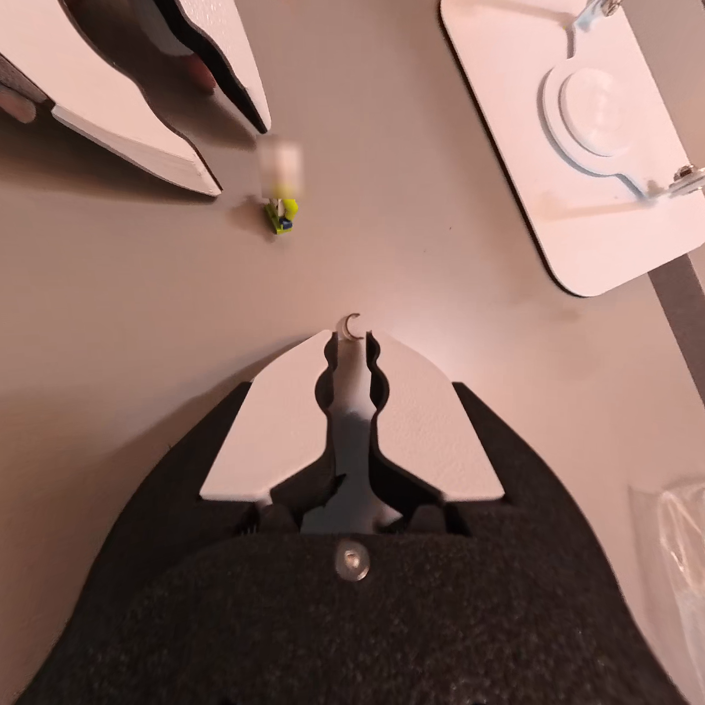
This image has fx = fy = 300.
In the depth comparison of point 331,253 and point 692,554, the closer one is point 331,253.
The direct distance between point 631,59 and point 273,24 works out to 266mm.
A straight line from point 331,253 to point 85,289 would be 111mm long.
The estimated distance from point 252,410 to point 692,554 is 296mm.
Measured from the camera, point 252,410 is 84mm away.
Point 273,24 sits 162mm from the camera.
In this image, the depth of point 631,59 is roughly 224mm.
